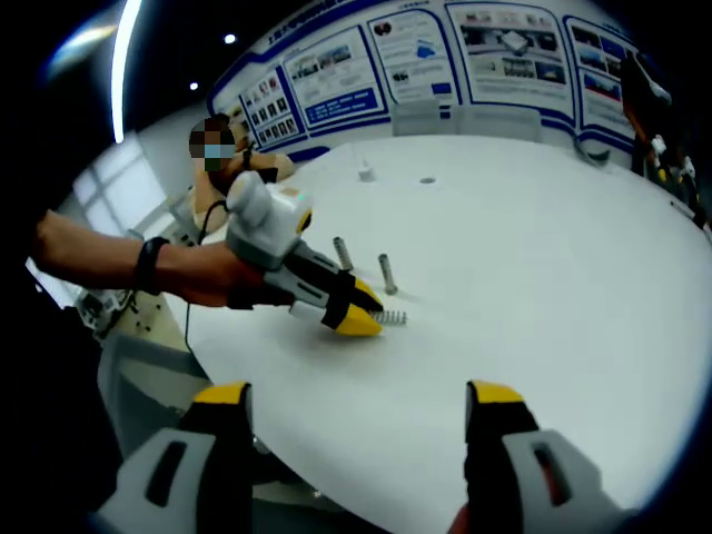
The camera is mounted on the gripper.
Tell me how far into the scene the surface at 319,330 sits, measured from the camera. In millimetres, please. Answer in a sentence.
The depth of the surface at 319,330 is 286 mm.
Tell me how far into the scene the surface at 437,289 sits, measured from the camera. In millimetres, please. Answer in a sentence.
The depth of the surface at 437,289 is 283 mm.
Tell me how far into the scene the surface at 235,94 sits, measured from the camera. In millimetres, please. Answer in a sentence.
The depth of the surface at 235,94 is 2502 mm.
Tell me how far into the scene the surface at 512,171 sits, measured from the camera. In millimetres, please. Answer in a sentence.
The depth of the surface at 512,171 is 478 mm.
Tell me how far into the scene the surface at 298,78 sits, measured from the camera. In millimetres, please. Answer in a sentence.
The depth of the surface at 298,78 is 1975 mm.
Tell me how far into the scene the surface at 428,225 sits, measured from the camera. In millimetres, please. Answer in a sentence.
The depth of the surface at 428,225 is 389 mm.
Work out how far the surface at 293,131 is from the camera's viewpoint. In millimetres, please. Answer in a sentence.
In camera coordinates, the surface at 293,131 has a depth of 2660 mm.
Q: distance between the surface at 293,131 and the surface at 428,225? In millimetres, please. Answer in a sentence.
Going straight from the surface at 293,131 to the surface at 428,225 covers 3116 mm.
